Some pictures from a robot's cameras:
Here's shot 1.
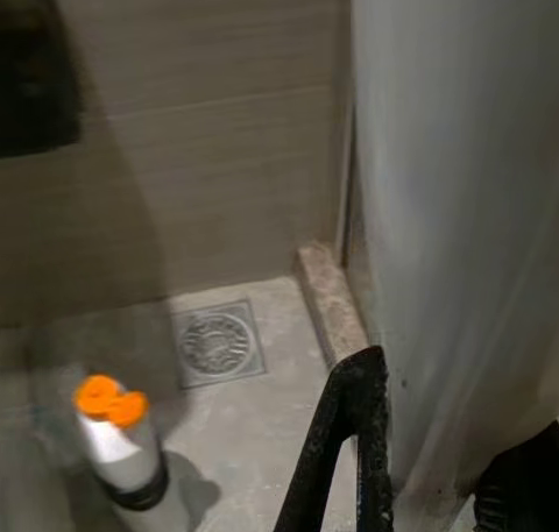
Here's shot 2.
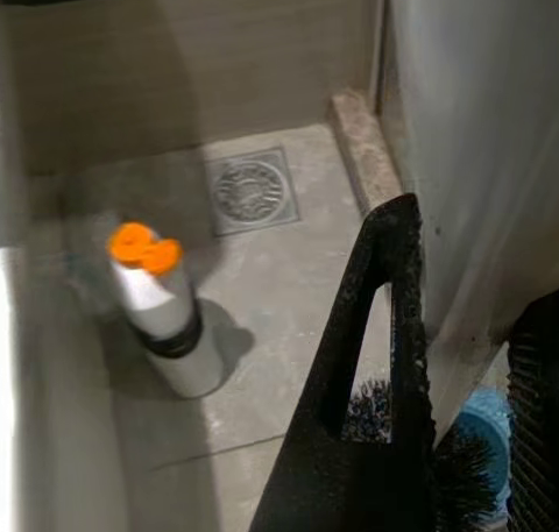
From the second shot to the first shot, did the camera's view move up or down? up
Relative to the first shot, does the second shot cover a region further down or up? down
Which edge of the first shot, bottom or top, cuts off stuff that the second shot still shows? bottom
